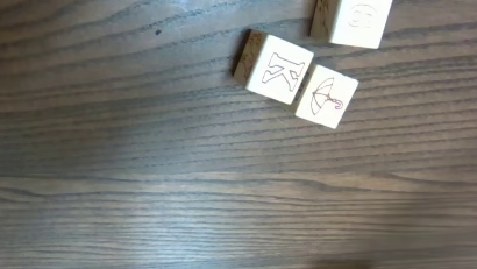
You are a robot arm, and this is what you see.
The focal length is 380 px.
Question: Is the pale block at (273, 61)'s width bigger than 20mm?
1) No 2) Yes
Answer: 2

Question: What's the depth to the pale block at (273, 61)?
1) 94mm 2) 417mm 3) 45mm 4) 198mm
Answer: 4

